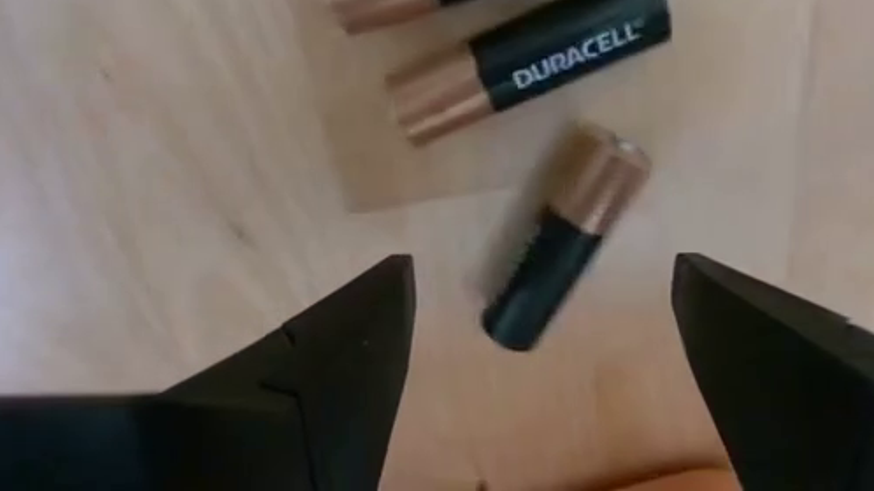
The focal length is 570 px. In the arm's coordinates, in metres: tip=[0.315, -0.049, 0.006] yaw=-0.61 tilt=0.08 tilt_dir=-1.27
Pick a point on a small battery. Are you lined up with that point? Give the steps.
Small battery: at (608, 165)
Spot straight below the gripper: (544, 270)
Error right in the picture ≈ 0.010 m
Error up in the picture ≈ 0.022 m
Picture right, in the arm's axes = (cos(yaw), sin(yaw)) = (cos(-0.61), sin(-0.61)) = (0.820, -0.573)
Picture up, in the arm's axes = (-sin(yaw), cos(yaw)) = (0.573, 0.820)
Move = error right * picture right + error up * picture up = 0.010 * (0.820, -0.573) + 0.022 * (0.573, 0.820) = (0.021, 0.012) m
Goal = tip + move = (0.315, -0.049) + (0.021, 0.012) = (0.336, -0.037) m
Length of the move = sqrt(0.021^2 + 0.012^2) = 0.024 m
Lined up (within 0.02 m)? 0.024 >= 0.02, so no
